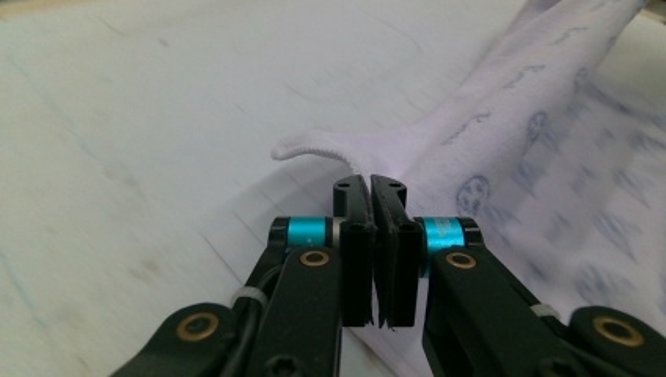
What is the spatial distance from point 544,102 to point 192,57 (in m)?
0.244

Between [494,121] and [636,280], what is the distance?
12.2 cm

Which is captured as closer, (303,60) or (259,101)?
(259,101)

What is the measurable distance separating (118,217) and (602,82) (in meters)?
0.415

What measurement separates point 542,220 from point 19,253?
0.276 metres

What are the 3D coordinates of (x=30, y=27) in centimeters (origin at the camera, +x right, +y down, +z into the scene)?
(-23.2, -12.3, 26.0)

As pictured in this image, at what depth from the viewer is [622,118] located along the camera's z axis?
291 mm

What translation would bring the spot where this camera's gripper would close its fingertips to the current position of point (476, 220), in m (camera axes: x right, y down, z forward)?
(0.074, 0.011, 0.086)

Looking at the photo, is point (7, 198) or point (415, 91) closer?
point (7, 198)

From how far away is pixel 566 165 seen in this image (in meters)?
0.242

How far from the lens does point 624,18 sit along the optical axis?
0.201 m

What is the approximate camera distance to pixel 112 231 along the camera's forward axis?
0.166 meters

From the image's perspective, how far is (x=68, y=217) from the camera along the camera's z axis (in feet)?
0.549

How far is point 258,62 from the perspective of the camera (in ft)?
0.886

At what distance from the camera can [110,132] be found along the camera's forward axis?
205mm

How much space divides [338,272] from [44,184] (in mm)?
188

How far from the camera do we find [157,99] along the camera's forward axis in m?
0.228

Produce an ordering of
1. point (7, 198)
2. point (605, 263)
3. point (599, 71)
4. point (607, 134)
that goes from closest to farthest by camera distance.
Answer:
point (7, 198) → point (605, 263) → point (607, 134) → point (599, 71)

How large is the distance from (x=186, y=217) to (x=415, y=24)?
300mm

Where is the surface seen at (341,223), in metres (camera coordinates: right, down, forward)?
(0.002, 0.009, 0.085)

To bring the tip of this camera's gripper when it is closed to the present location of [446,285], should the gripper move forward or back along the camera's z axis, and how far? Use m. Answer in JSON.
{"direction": "back", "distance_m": 0.048}

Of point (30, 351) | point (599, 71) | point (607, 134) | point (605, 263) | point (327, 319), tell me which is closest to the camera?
point (327, 319)

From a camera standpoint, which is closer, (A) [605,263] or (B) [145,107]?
(A) [605,263]

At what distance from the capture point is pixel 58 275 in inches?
5.89

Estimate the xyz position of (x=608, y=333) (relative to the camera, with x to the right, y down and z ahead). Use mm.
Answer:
(44, 23, 54)

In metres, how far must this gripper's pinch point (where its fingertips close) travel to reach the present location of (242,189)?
0.099

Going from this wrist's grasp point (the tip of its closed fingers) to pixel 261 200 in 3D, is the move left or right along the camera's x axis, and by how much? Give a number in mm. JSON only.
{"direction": "left", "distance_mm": 49}
